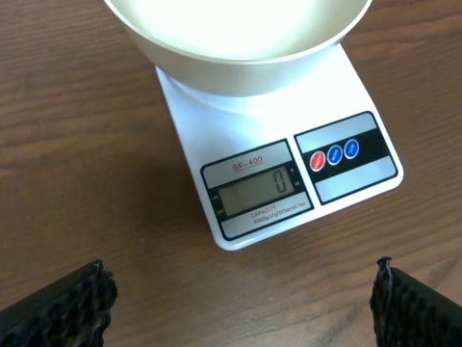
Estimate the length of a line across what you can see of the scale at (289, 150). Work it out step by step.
True size ≈ 15.1 cm
Edges: (187, 162), (369, 96)
Size in the image = sqrt((369 - 187)^2 + (162 - 96)^2) = 194 px
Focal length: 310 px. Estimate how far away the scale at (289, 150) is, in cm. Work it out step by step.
Distance from the camera = focal length * true size / size in the image = 310 * 15.1 / 194 = 24.1 cm
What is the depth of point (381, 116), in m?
0.27
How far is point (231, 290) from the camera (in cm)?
21.6
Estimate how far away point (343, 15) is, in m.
0.19
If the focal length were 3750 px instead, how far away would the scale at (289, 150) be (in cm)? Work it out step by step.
Distance from the camera = focal length * true size / size in the image = 3750 * 15.1 / 194 = 291.9 cm
